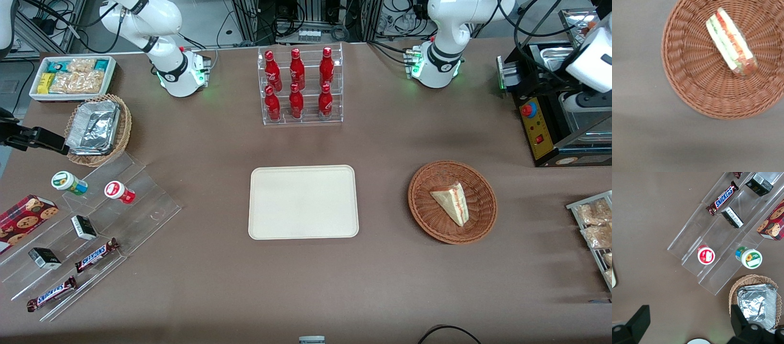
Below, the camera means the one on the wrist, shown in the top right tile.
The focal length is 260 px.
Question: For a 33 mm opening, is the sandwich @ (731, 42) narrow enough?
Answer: No

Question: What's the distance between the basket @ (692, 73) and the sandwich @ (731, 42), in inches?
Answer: 5.5 in

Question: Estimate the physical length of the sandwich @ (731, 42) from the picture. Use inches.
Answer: 5.8 in

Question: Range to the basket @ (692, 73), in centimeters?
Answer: 59.7 cm

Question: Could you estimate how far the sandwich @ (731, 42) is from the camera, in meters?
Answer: 0.490 m

